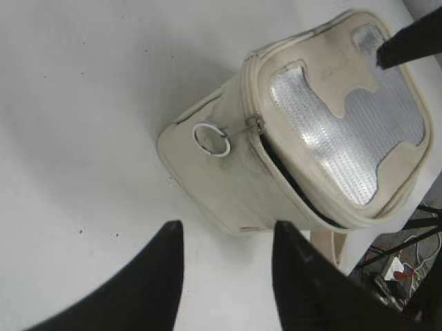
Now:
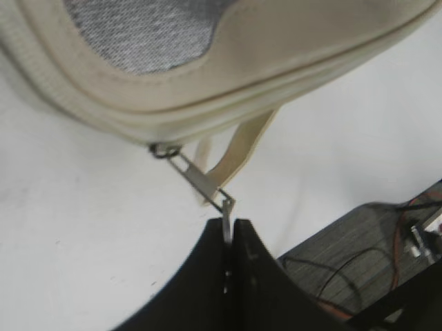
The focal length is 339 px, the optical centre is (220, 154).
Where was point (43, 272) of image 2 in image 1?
[220, 308]
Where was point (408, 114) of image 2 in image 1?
hidden
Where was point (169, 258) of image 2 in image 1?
hidden
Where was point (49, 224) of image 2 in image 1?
[218, 270]
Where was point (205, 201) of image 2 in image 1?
hidden
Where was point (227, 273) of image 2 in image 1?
on the gripper
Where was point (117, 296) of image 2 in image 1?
[264, 322]
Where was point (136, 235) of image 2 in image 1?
[266, 273]
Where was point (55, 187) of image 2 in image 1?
[218, 243]
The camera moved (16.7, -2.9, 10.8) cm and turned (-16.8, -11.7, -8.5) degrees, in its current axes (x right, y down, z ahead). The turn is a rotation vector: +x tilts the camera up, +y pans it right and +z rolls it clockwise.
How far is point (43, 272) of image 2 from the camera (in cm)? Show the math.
Match in image 1: (220, 308)
Lens distortion: small
Without the rotation = (220, 308) rotated by (16.8, 11.7, 8.5) degrees = (273, 204)
Parallax in x = 273 - 43 = 230 px
Pixels from centre = 273 - 220 = 53 px
Depth = (focal length · move right - pixels from centre · move ahead) / parallax = (339 · 16.7 - 53 · 10.8) / 230 = (5661.3 - 572.4) / 230 = 5088.9 / 230 = 22.1 cm
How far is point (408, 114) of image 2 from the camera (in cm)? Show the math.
Match in image 1: hidden, so can't triangulate
Depth ≈ 32.2 cm
